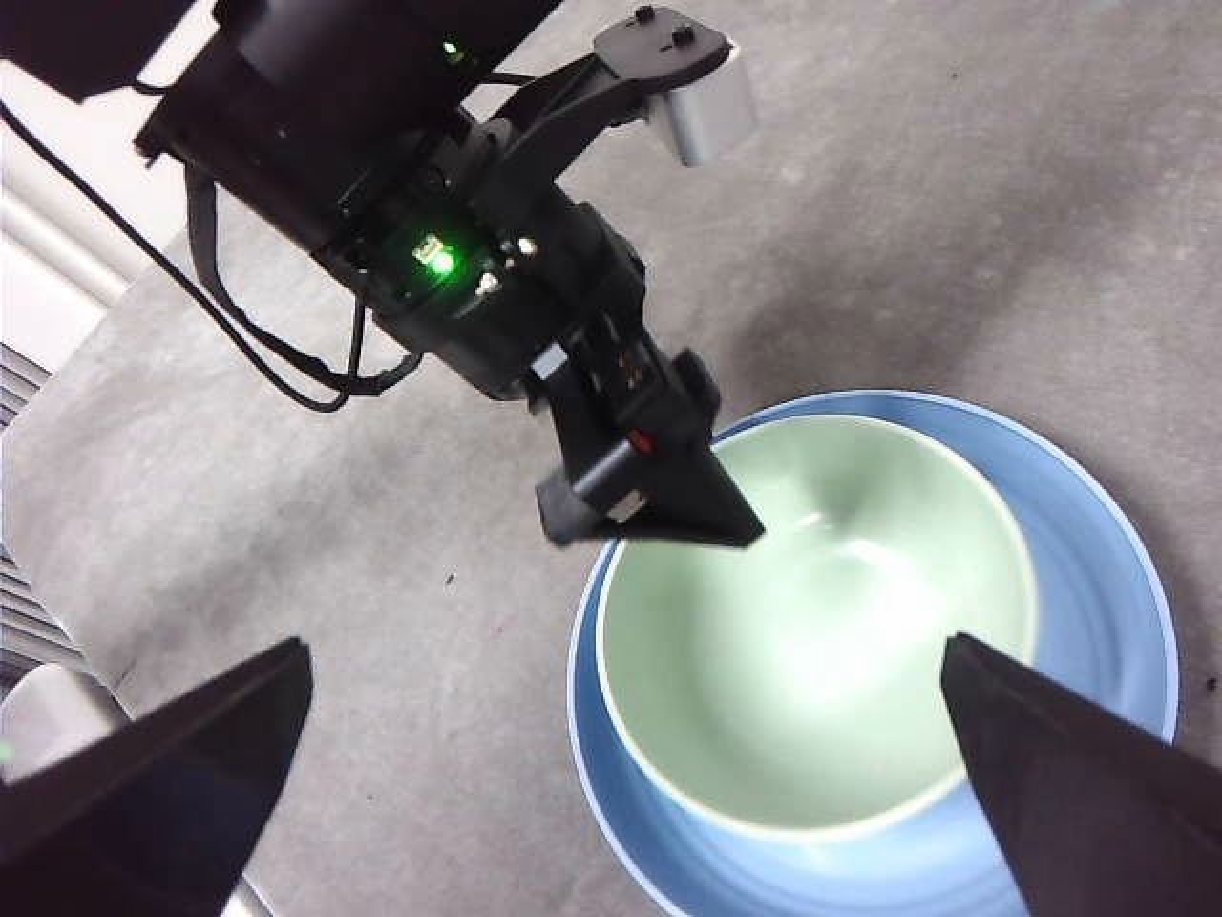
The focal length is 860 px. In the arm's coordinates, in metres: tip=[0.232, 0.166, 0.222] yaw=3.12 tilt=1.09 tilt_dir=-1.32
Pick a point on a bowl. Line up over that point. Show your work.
Bowl: pixel (821, 633)
Going straight down, the gripper lands at: (922, 905)
Gap right in the picture: about -0.017 m
Gap up in the picture: about 0.090 m
Picture right, in the arm's axes = (cos(yaw), sin(yaw)) = (cos(3.12), sin(3.12)) = (-1.000, 0.022)
Picture up, in the arm's axes = (-sin(yaw), cos(yaw)) = (-0.022, -1.000)
Move = gap right * picture right + gap up * picture up = -0.017 * (-1.000, 0.022) + 0.090 * (-0.022, -1.000) = (0.015, -0.090) m
New position = tip + move = (0.232, 0.166) + (0.015, -0.090) = (0.247, 0.076) m
Length of the move = sqrt(0.015^2 + (-0.090)^2) = 0.091 m
Lined up before the move (within 0.02 m)? 0.091 >= 0.02, so no
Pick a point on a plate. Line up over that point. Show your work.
Plate: pixel (1108, 575)
Going straight down, the gripper lands at: (922, 905)
Gap right in the picture: about 0.078 m
Gap up in the picture: about 0.087 m
Picture right, in the arm's axes = (cos(yaw), sin(yaw)) = (cos(3.12), sin(3.12)) = (-1.000, 0.022)
Picture up, in the arm's axes = (-sin(yaw), cos(yaw)) = (-0.022, -1.000)
Move = gap right * picture right + gap up * picture up = 0.078 * (-1.000, 0.022) + 0.087 * (-0.022, -1.000) = (-0.080, -0.085) m
New position = tip + move = (0.232, 0.166) + (-0.080, -0.085) = (0.152, 0.081) m
Length of the move = sqrt((-0.080)^2 + (-0.085)^2) = 0.117 m
Lined up before the move (within 0.02 m)? 0.117 >= 0.02, so no
